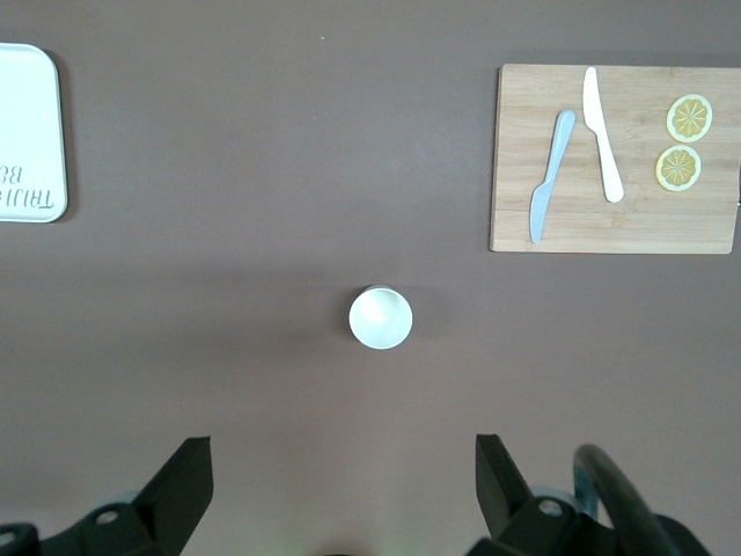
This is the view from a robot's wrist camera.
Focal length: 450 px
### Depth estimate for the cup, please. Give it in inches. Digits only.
21.3

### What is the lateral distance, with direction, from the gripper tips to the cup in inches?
right by 0.8

